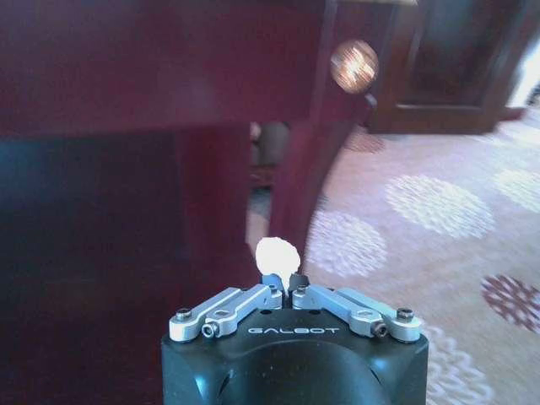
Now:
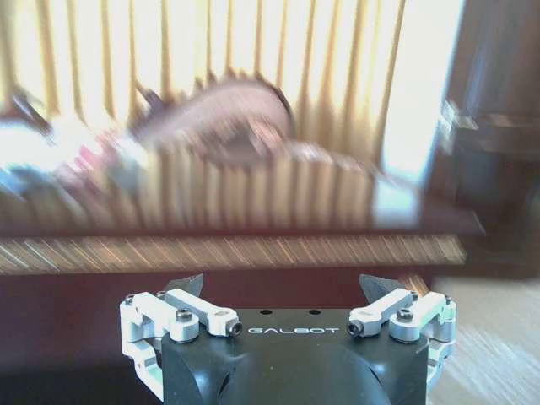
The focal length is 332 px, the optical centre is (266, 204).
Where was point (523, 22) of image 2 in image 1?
out of view
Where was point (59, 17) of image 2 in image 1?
out of view
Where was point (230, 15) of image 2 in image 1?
out of view
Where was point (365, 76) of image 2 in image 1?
out of view
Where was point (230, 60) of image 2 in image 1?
out of view
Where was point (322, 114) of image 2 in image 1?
out of view
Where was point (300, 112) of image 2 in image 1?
out of view
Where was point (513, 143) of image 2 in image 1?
out of view
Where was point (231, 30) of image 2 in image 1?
out of view
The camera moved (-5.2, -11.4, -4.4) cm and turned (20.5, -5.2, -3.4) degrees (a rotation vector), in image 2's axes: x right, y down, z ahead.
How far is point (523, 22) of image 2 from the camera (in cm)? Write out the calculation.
Match in image 1: out of view, so can't triangulate
Estimated depth: about 137.2 cm
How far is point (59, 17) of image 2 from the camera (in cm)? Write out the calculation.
Match in image 1: out of view, so can't triangulate
Estimated depth: about 218.2 cm
